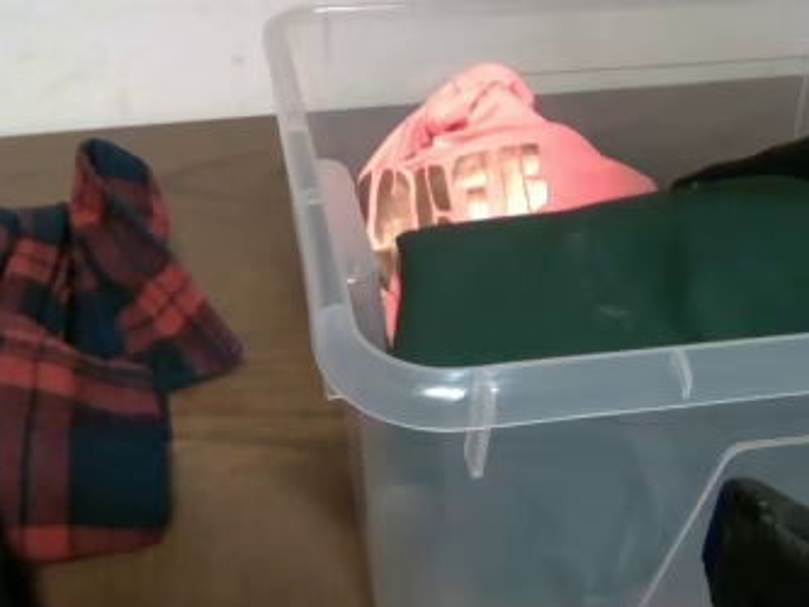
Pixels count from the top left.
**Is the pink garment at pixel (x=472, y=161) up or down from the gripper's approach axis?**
Down.

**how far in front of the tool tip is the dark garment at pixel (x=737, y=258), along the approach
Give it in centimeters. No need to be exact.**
17 centimeters.

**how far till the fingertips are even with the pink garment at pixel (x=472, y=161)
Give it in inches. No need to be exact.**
11 inches.

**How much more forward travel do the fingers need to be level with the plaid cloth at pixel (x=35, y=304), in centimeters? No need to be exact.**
22 centimeters.

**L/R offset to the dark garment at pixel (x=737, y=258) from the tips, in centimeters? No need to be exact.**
Right by 15 centimeters.

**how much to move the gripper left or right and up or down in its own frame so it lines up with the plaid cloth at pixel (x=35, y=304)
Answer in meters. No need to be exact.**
Left by 0.12 meters, down by 0.10 meters.

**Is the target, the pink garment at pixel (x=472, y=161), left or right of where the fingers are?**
Right.

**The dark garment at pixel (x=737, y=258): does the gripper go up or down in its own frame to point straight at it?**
Down.

